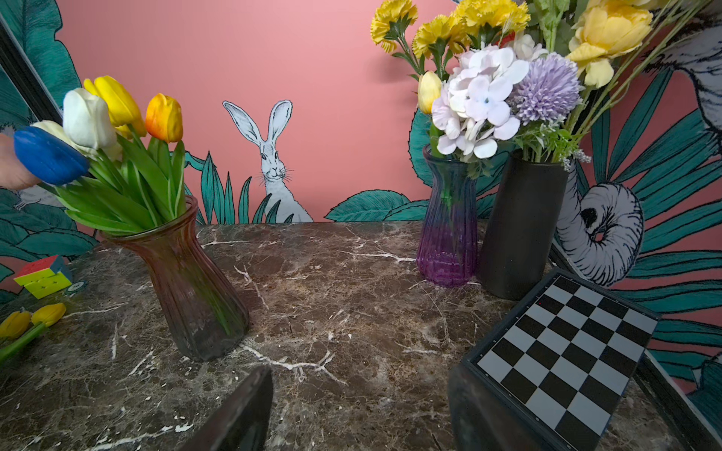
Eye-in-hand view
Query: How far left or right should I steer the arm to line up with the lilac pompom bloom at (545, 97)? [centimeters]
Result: 17.5 cm right
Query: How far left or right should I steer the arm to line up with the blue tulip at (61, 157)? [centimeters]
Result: 24.2 cm left
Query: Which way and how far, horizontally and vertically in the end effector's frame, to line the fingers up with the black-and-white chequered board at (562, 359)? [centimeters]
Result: 24.3 cm right and 17.3 cm down
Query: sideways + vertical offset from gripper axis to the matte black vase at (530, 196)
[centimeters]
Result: 22.9 cm right and 2.3 cm down
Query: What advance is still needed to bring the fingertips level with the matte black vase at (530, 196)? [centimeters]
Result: 26.1 cm
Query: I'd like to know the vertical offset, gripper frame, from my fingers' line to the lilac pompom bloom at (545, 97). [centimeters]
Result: 8.7 cm up
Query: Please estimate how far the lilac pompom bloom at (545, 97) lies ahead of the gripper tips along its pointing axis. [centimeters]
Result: 20.4 cm
